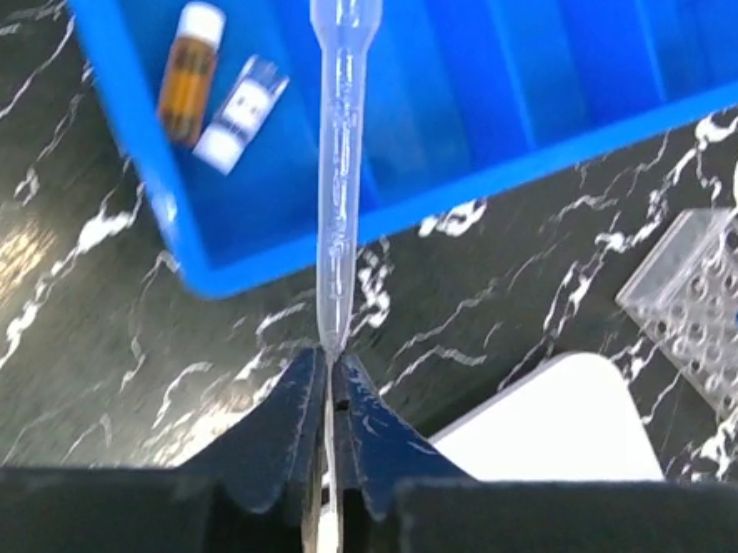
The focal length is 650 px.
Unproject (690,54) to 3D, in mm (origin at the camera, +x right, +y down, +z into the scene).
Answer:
(196, -136, 405)

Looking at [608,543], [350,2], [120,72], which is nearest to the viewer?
[608,543]

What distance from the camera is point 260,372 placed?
33.8cm

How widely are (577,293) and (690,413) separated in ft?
0.40

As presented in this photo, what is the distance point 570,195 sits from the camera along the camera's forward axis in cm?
39.5

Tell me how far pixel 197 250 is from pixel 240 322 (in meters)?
0.10

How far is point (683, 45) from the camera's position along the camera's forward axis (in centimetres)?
40.6

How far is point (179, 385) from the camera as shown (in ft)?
1.06

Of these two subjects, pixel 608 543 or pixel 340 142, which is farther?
pixel 340 142

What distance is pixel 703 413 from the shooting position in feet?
1.44

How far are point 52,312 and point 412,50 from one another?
22.7cm

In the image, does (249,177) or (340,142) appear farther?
(249,177)

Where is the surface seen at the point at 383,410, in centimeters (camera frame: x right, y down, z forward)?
(0.2, 2.2, 10.5)

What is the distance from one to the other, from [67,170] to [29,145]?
20 millimetres

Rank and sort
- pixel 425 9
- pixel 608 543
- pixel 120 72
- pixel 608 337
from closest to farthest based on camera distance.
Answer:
pixel 608 543 < pixel 120 72 < pixel 425 9 < pixel 608 337

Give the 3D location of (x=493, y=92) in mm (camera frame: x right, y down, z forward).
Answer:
(61, -91, 323)

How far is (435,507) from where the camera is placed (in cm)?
3.3

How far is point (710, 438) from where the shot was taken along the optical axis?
1.452 ft

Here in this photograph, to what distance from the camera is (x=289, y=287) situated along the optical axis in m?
0.34

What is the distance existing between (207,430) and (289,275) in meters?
0.09

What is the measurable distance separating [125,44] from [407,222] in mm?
127

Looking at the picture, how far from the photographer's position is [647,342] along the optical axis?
421 millimetres

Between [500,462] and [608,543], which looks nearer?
[608,543]
